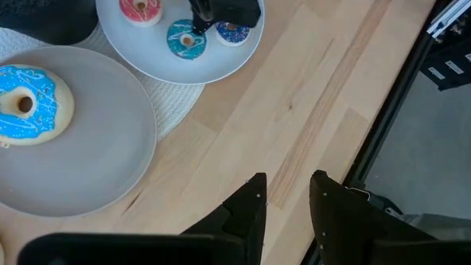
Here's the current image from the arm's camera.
Where is the sprinkled blue donut at pixel [188, 52] relative to the light blue donut at pixel [18, 128] in the image, left or right?
Options: left | right
Answer: right
The sprinkled blue donut at pixel [188, 52] is the goal: which vertical direction on screen gets the grey plate at pixel [66, 176] there?
Options: up | down
Answer: up
Can you tell me which way the gripper should slide sideways to avoid the grey plate at pixel [66, 176]?
Options: right | left
Answer: right
Say whether the grey plate at pixel [66, 176] appears up or down from the light blue donut at pixel [18, 128] in the image.
Options: up | down
Answer: down
